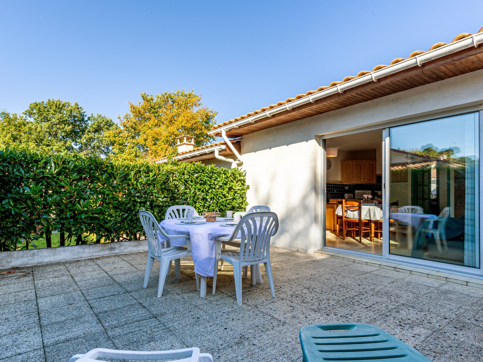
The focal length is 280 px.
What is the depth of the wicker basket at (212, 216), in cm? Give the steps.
Opposite edges: (202, 214), (220, 213)
Real span ≈ 24.1 cm
Span in pixels = √((220 - 202)² + (214 - 213)²) = 18 px
Distance from the camera = focal length · real span / span in pixels = 280 · 24.1 / 18 = 374.9 cm
